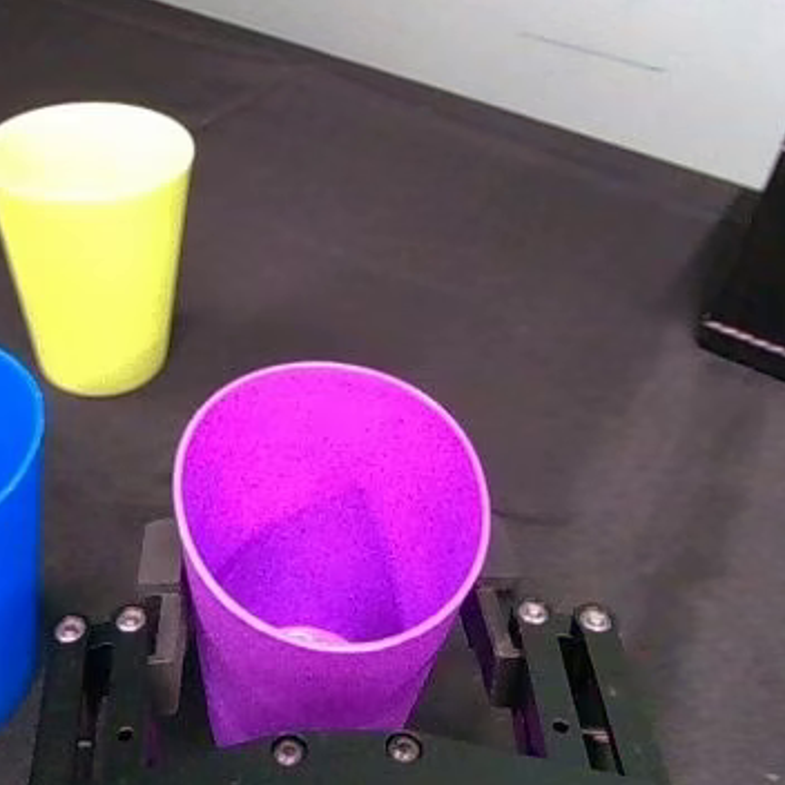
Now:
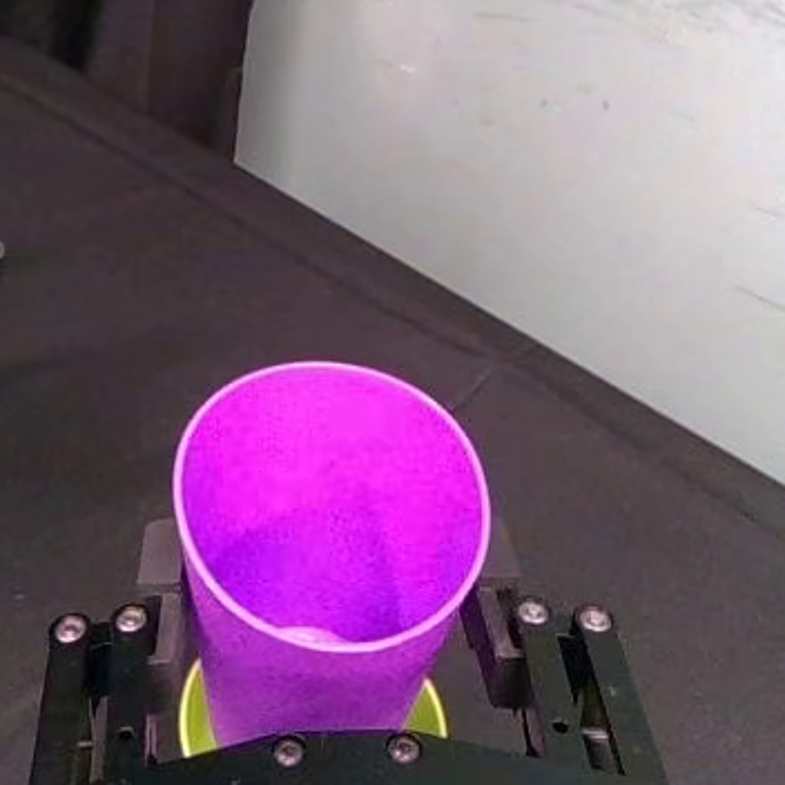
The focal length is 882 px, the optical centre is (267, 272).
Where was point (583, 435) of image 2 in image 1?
[366, 103]
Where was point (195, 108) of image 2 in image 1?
out of view
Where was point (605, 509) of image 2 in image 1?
[383, 143]
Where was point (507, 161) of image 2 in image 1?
out of view
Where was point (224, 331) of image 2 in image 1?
[46, 69]
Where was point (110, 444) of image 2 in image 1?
out of view
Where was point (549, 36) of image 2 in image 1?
out of view
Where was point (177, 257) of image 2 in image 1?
out of view
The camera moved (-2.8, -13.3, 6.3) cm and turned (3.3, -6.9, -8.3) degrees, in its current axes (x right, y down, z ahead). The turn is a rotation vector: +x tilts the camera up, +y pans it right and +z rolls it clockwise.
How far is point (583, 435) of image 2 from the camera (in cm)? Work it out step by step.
Same point in image 1: (366, 103)
Lens distortion: small
Corrected for the turn = (366, 103) rotated by (-3.3, 6.9, 8.3) degrees = (494, 176)
Shift in y = 176 - 435 = -259 px
Pixels from centre = 176 - 272 = -96 px
Depth = (focal length * move down - pixels from centre * move ahead) / shift = (882 * (-13.3) - (-96) * 6.3) / (-259) = (-11730.6 - (-604.8)) / (-259) = -11125.8 / (-259) = 43.0 cm
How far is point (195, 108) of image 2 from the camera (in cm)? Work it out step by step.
Same point in image 1: out of view, so can't triangulate
Depth by eye ≈ 86.1 cm
